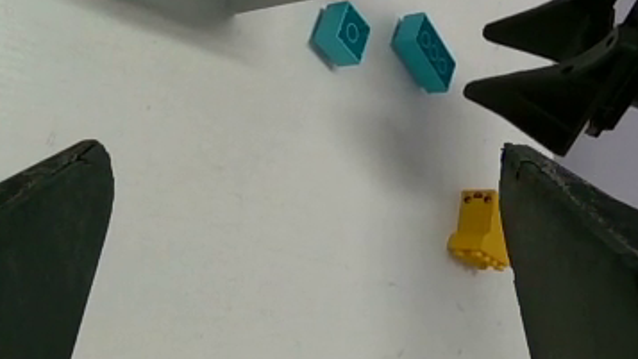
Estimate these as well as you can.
1. Right or left: which way to slide the gripper toward the small teal square plastic brick at x=419, y=45?
right
